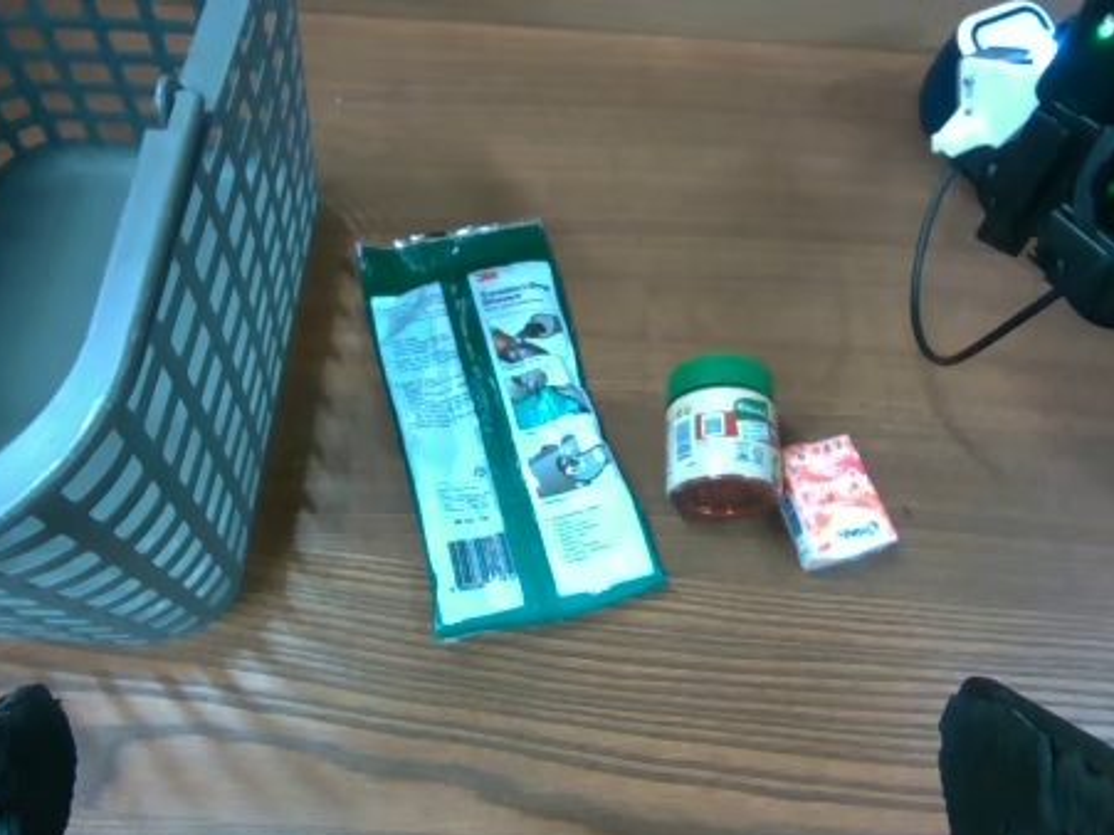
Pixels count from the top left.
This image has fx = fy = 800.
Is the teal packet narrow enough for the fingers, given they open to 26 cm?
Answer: yep
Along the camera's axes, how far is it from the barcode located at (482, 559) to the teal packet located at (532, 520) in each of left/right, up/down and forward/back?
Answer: right by 2.9 cm, up by 2.2 cm, forward by 1.2 cm
